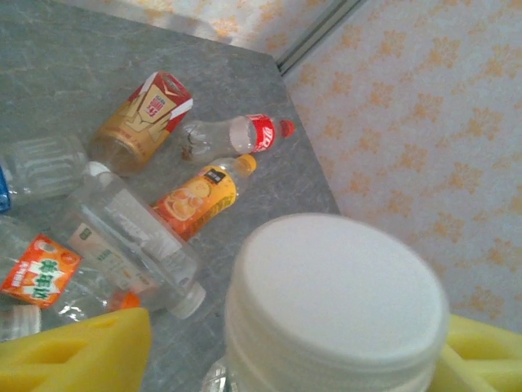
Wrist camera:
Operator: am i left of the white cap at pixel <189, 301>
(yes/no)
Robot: no
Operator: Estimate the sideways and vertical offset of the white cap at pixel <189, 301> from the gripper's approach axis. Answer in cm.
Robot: Move 7.4 centimetres to the left and 17.0 centimetres down.
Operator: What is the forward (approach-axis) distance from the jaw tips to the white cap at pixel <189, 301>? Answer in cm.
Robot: Looks like 18.0 centimetres.
